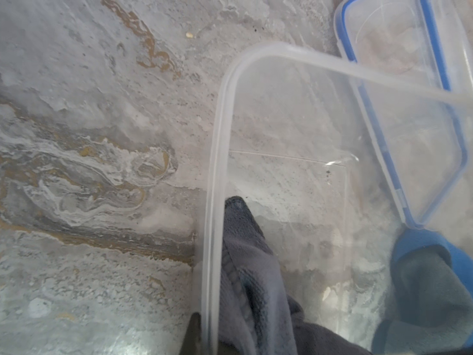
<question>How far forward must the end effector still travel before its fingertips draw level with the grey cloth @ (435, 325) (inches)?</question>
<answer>2.7 in</answer>
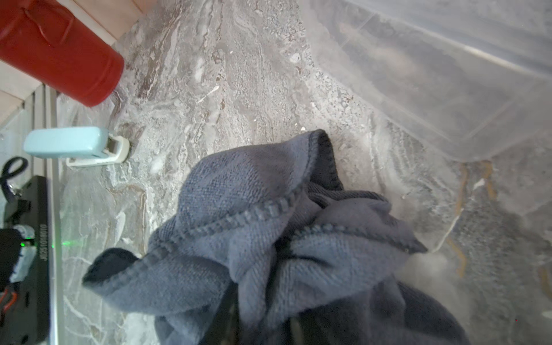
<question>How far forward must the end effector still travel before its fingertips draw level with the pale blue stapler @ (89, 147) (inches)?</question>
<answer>4.9 in</answer>
